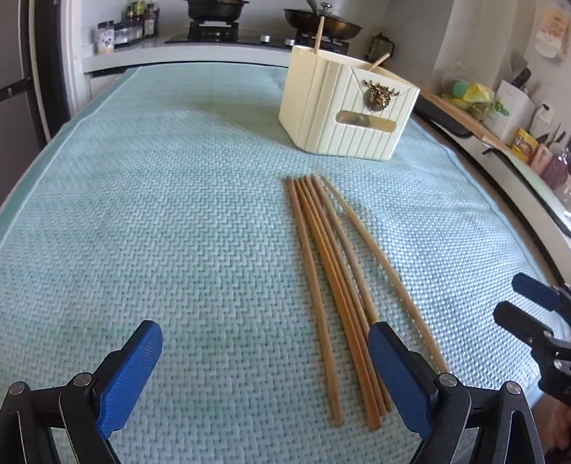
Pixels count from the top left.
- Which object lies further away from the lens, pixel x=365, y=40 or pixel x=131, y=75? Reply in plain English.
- Comparing how far pixel x=365, y=40 and pixel x=131, y=75 are from the camera, the farther is pixel x=365, y=40.
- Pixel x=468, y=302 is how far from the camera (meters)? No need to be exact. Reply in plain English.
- Pixel x=468, y=302 is at a depth of 0.22 metres.
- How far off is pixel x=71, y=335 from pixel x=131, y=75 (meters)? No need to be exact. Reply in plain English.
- The vector from pixel x=131, y=75 to pixel x=71, y=335 has a length of 0.67 metres.
